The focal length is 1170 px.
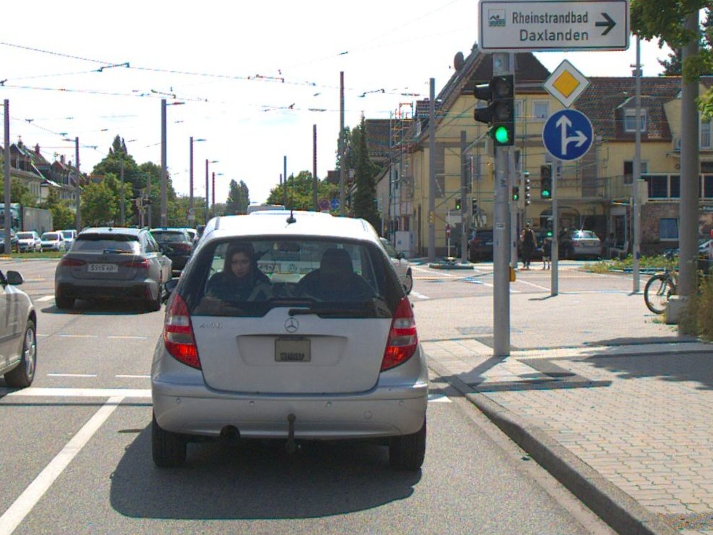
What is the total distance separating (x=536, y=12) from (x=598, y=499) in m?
8.41

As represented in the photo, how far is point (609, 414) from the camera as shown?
29.8ft

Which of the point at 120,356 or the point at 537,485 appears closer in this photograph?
the point at 537,485

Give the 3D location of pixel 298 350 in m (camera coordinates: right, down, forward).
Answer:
(-0.34, 0.46, 6.85)

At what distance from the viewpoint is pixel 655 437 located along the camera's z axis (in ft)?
26.4

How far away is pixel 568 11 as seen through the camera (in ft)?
46.3

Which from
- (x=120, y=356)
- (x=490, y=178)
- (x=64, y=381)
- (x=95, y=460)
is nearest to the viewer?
(x=95, y=460)

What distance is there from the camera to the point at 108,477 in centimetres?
701

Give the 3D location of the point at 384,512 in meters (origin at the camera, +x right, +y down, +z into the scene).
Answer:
(0.15, 1.27, 6.41)

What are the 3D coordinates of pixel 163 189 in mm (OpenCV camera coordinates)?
(-11350, -4365, 68370)

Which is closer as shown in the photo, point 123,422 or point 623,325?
point 123,422

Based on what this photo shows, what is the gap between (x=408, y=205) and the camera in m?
73.9

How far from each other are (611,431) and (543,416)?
2.37 ft

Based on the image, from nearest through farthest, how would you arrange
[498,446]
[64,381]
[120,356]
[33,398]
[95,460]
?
[95,460]
[498,446]
[33,398]
[64,381]
[120,356]

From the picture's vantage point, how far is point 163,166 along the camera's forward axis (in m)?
68.3

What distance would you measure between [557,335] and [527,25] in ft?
13.9

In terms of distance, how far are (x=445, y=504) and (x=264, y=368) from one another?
126cm

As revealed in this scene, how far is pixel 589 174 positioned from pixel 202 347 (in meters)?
62.5

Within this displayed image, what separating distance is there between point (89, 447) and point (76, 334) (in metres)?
8.81

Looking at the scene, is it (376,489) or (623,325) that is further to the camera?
(623,325)

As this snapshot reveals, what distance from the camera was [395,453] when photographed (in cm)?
783

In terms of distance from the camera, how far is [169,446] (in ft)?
22.9

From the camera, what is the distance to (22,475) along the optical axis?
22.9 feet
